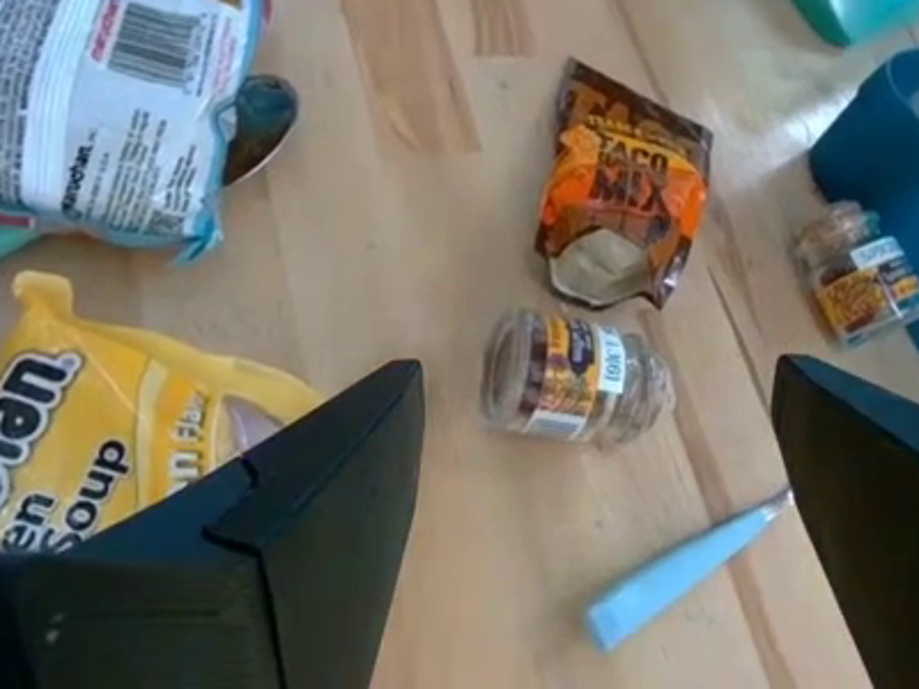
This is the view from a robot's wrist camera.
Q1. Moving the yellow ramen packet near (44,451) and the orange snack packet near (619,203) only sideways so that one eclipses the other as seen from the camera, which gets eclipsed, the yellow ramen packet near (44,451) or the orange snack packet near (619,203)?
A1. The orange snack packet.

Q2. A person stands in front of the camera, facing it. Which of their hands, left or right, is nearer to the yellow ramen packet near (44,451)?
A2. Right.

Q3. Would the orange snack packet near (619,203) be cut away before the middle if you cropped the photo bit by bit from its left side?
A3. No.

